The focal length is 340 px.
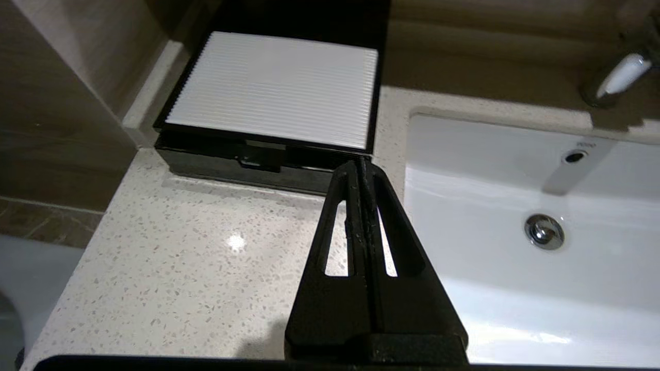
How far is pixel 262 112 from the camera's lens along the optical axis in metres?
0.344

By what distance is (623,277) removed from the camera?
1.429 feet

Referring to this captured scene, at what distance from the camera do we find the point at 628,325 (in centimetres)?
41.3

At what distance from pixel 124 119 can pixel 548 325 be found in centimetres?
56.2

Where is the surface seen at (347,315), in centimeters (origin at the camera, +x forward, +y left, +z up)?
(7.3, -0.3, -2.7)

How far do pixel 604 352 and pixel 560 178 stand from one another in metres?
0.221

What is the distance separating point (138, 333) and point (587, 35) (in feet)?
1.980

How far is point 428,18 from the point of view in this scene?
0.438m

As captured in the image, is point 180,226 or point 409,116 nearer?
point 180,226

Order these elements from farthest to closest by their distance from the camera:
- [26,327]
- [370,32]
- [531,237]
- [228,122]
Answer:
[26,327] → [531,237] → [370,32] → [228,122]

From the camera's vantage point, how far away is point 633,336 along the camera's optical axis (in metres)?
0.408

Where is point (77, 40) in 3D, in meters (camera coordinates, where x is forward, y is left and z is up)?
(0.308, 0.235, 0.139)

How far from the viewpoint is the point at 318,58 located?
0.380 metres

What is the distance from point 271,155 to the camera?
1.083ft

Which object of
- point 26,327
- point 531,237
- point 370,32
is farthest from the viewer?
point 26,327

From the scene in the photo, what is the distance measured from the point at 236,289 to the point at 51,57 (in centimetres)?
26.8

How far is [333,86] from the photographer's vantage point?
14.18 inches

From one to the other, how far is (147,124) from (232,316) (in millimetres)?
233

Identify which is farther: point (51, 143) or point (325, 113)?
point (51, 143)

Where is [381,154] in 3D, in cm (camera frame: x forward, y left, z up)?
(39.8, -6.0, 4.2)

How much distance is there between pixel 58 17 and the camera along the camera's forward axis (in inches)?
11.38

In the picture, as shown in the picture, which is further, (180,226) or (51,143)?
(51,143)

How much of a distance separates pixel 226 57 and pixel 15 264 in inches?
21.41
